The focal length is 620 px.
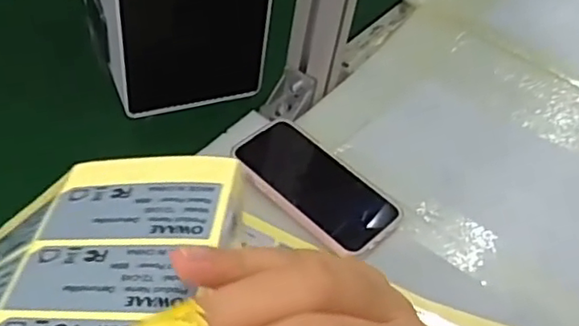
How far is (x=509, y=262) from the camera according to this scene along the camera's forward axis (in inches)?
20.76

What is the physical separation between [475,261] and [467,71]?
241mm

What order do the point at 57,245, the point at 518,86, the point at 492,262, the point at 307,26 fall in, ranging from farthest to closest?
1. the point at 518,86
2. the point at 307,26
3. the point at 492,262
4. the point at 57,245

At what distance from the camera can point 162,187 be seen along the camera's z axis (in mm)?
190

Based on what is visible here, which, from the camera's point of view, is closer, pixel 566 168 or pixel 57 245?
pixel 57 245

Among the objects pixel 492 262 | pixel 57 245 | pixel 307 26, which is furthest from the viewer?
pixel 307 26

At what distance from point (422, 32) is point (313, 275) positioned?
613mm

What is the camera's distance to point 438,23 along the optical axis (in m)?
0.74

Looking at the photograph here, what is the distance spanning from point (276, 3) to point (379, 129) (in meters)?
0.16

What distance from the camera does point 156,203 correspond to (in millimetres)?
186

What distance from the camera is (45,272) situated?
0.17 metres

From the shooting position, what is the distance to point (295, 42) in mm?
607

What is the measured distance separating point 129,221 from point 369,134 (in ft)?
1.53

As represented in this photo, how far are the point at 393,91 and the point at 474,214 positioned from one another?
156 mm

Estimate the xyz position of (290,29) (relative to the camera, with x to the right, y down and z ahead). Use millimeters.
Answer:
(-1, -123, 599)

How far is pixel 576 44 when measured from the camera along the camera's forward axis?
1.00m

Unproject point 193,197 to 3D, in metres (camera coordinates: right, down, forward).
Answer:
(-0.029, 0.011, 0.186)

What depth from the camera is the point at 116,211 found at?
0.18m

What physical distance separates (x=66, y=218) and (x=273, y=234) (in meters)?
0.33

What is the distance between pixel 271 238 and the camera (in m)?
0.51

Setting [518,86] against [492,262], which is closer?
[492,262]

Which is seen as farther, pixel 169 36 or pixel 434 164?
pixel 434 164

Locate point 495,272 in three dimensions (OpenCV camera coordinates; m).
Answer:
(0.168, 0.092, 0.521)
